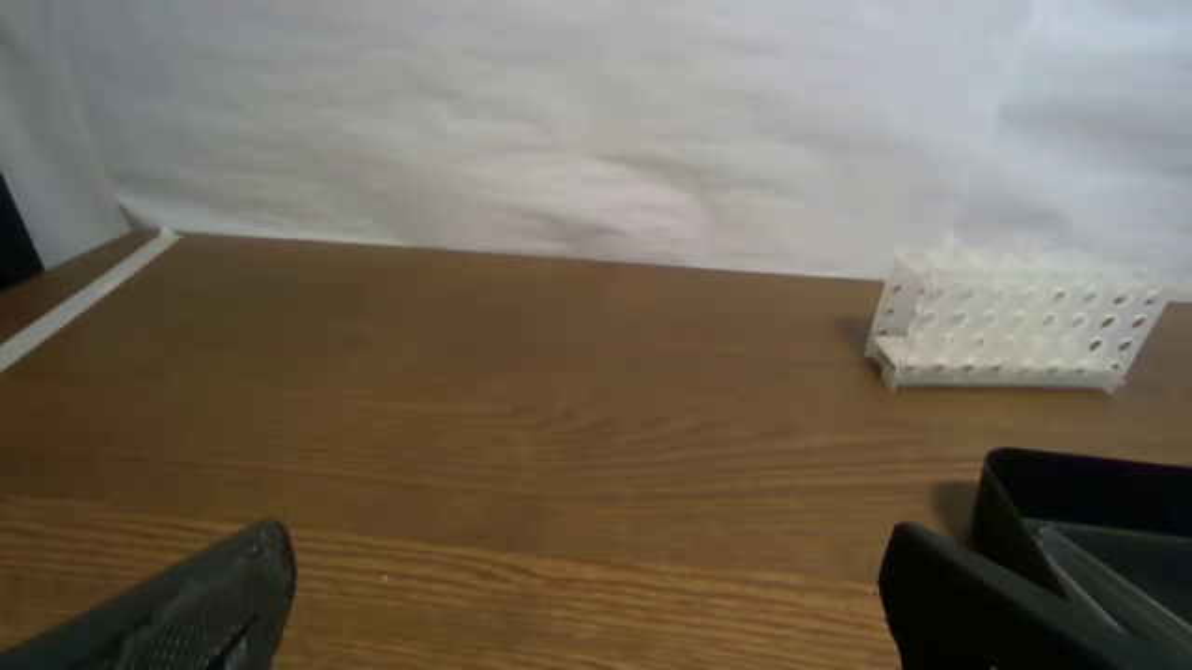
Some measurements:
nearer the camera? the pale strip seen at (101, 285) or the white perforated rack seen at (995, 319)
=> white perforated rack
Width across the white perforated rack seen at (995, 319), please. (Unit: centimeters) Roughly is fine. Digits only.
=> 10
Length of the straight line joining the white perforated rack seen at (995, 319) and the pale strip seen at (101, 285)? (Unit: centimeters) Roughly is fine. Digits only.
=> 75
